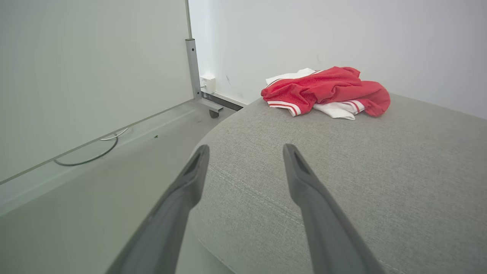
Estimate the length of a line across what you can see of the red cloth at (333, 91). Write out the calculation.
True size ≈ 23.6 cm
Opposite edges: (261, 91), (387, 91)
Size in the image = 387 - 261 = 126 px
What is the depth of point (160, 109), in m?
0.852
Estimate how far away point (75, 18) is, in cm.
51.3
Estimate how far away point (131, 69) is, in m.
0.694
